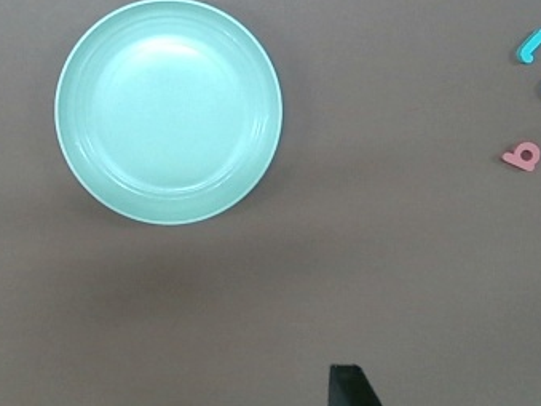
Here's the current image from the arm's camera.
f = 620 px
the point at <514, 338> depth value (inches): 25.8
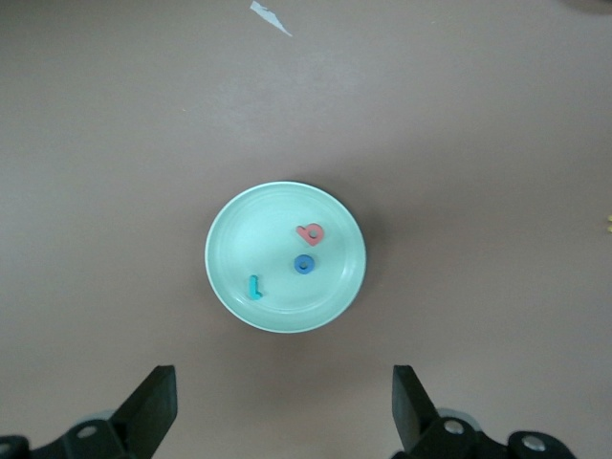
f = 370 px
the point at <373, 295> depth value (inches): 19.7
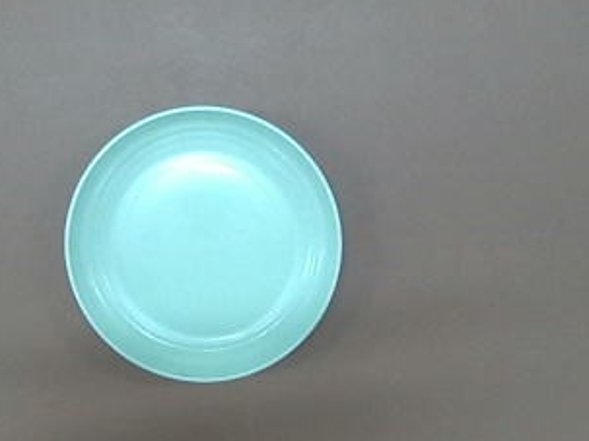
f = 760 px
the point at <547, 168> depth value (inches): 23.0
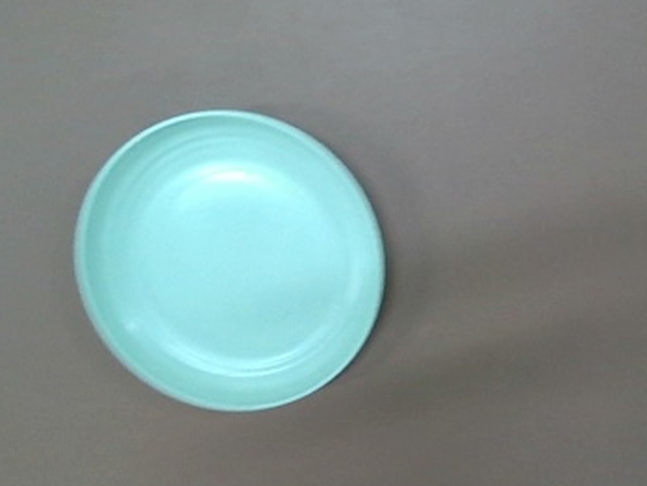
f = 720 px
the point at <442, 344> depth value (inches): 19.6
